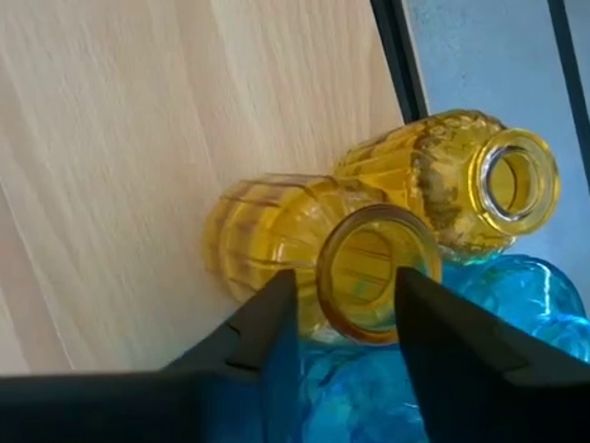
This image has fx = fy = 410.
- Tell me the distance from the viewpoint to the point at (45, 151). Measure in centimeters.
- 18.0 centimeters
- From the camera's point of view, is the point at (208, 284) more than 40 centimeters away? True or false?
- False
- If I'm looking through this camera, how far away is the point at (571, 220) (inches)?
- 53.4 inches
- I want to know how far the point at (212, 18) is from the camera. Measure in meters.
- 0.200 meters
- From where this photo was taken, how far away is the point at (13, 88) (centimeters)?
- 17.6 centimeters
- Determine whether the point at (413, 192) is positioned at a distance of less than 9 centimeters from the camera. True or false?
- False
